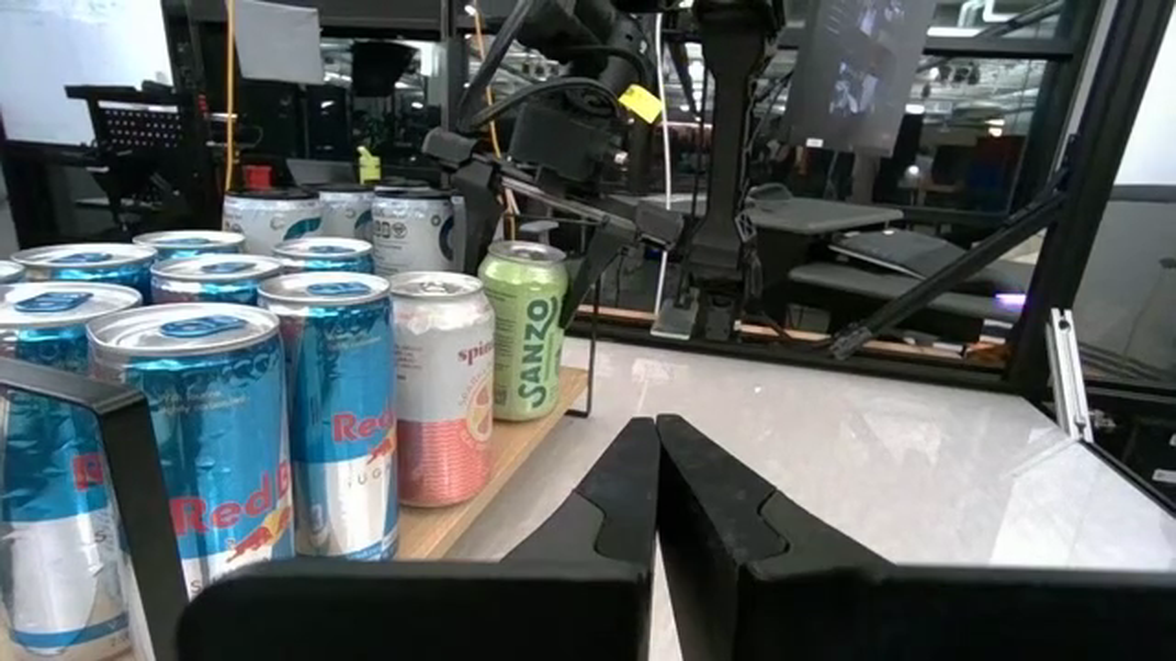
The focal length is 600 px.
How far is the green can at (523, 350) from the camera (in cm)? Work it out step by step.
Physical size ≈ 12.4 cm
Opposite edges: (523, 243), (523, 419)
Size in pixels = 419 - 243 = 176 px
Distance = focal length · physical size / size in pixels = 600 · 12.4 / 176 = 42.3 cm
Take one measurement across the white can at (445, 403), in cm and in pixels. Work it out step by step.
Physical size ≈ 12.4 cm
Opposite edges: (440, 273), (450, 504)
Size in pixels = √((450 - 440)² + (504 - 273)²) = 231 px
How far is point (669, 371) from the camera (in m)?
0.687
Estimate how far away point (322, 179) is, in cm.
249.6
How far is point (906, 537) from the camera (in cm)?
41.1
